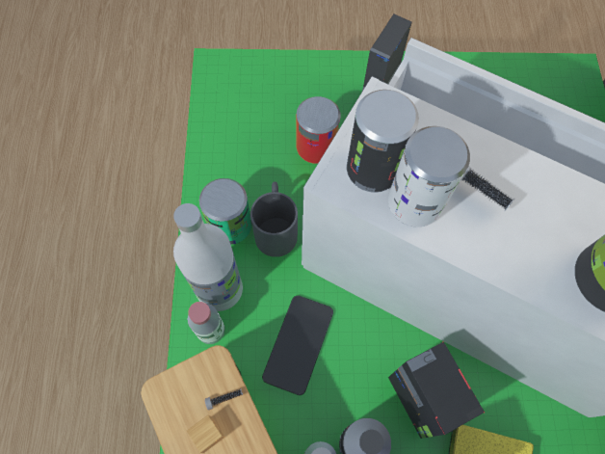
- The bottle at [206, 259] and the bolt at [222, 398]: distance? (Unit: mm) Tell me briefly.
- roughly 177 mm
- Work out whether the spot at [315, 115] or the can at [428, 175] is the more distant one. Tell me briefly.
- The spot at [315, 115] is more distant.
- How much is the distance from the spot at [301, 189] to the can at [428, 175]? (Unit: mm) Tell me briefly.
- Looks like 470 mm.
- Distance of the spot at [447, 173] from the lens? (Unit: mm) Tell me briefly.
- That's 549 mm.
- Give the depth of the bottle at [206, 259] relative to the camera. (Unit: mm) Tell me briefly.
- 723 mm from the camera.
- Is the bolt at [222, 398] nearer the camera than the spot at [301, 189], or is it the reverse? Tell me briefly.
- The bolt at [222, 398].
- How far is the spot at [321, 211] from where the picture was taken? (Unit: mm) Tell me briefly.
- The camera is 704 mm from the spot at [321, 211].
